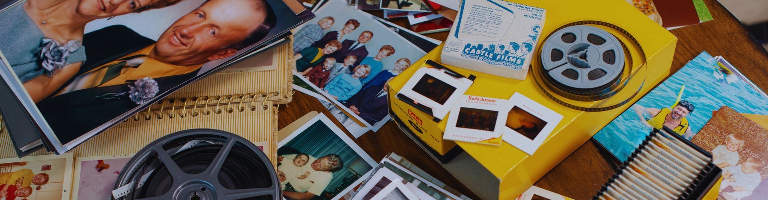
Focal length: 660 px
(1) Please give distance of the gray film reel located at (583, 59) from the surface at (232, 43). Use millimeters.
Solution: 343 mm.
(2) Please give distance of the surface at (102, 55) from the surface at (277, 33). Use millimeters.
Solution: 172 mm.
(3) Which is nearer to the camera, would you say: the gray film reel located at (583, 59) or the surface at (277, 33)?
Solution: The gray film reel located at (583, 59).
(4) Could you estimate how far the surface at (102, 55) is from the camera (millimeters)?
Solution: 645 mm.
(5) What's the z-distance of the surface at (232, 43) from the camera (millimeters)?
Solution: 668 mm.
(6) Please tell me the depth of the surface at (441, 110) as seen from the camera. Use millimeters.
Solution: 584 mm.
